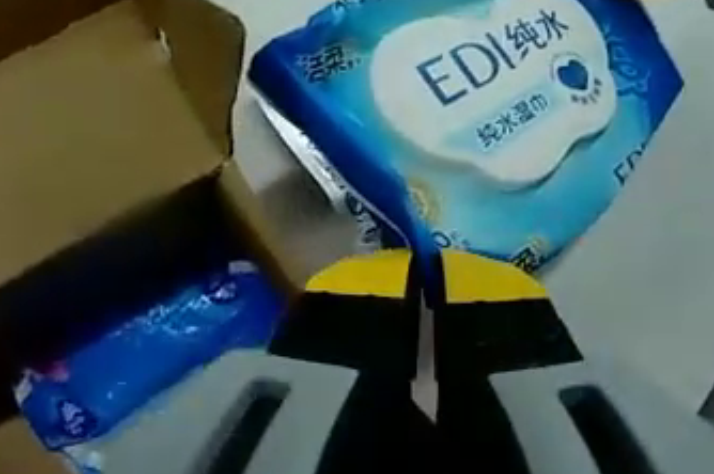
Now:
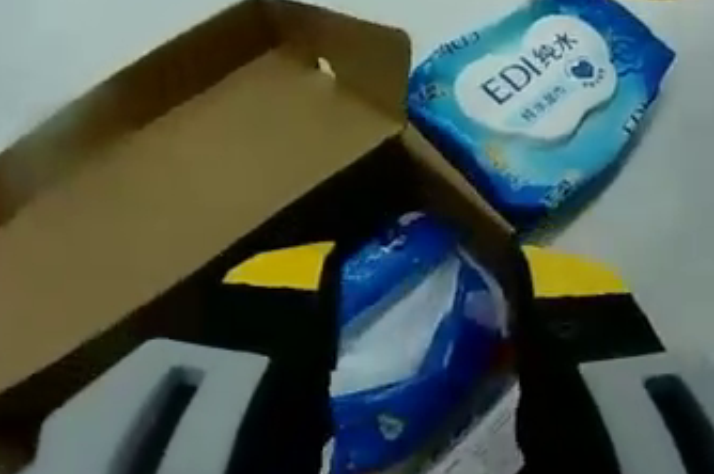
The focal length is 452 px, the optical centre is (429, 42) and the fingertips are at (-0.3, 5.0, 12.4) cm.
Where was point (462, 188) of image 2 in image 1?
[289, 262]
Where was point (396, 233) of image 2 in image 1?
[223, 281]
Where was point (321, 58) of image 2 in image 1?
[162, 29]
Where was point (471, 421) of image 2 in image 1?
out of view
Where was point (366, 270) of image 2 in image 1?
[182, 320]
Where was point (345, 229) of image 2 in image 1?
[167, 262]
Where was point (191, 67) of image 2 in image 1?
[27, 11]
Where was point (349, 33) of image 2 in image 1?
[186, 8]
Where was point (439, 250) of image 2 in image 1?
[260, 322]
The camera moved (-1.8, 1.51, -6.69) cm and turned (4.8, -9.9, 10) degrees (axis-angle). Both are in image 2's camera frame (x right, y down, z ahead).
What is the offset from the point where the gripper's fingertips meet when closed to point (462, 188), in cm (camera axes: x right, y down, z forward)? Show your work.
Match in image 1: (289, 262)
Lens distortion: too large to triangulate
Depth by eye ≈ 16.6 cm
Right of the camera ≈ 1.3 cm
Down from the camera ≈ 5.6 cm
From the fingertips = (right, down, depth) - fingertips = (1.3, 5.6, 16.6) - (-0.3, 5.0, 12.4) = (1.6, 0.6, 4.2) cm
If I closed now, would that point be between the fingertips? no
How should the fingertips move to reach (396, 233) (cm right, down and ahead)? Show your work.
Match in image 1: (223, 281)
Lens distortion: too large to triangulate
Depth by eye ≈ 20.0 cm
Right of the camera ≈ -1.6 cm
Down from the camera ≈ 9.0 cm
From the fingertips = (right, down, depth) - fingertips = (-1.6, 9.0, 20.0) - (-0.3, 5.0, 12.4) = (-1.3, 4.0, 7.6) cm
If I closed now, would that point be between the fingertips? no
